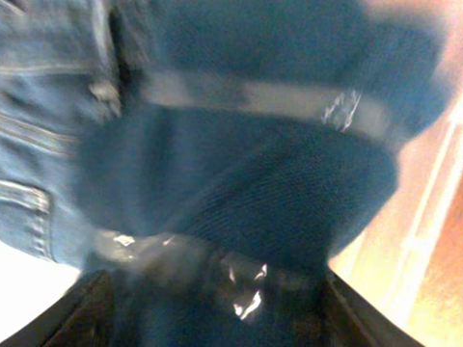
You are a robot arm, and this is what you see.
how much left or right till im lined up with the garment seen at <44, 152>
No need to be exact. Should be 9 centimetres left.
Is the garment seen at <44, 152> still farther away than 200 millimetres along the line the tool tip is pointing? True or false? false
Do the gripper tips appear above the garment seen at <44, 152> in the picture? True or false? False.
